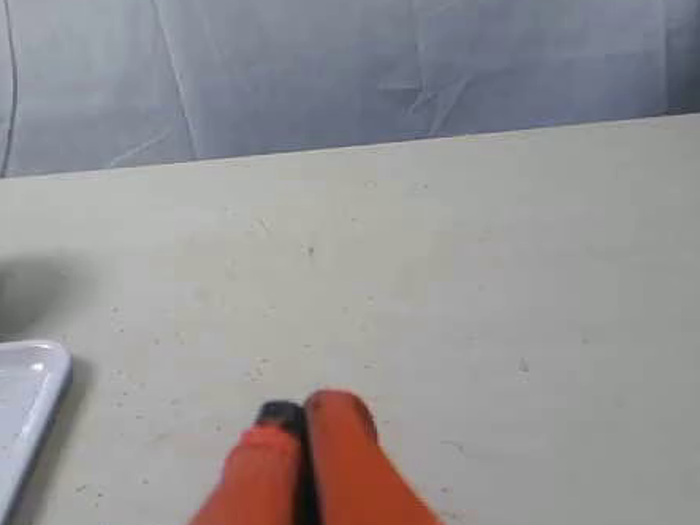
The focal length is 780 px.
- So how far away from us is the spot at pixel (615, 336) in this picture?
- About 43.7 cm
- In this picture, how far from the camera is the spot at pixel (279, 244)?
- About 56.2 cm
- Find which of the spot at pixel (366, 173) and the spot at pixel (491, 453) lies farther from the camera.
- The spot at pixel (366, 173)
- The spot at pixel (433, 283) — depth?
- About 49.9 cm
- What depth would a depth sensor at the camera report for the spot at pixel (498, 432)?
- About 38.4 cm
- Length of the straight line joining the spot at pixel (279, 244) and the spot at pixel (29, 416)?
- About 21.0 cm
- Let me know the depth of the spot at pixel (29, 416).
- About 42.6 cm
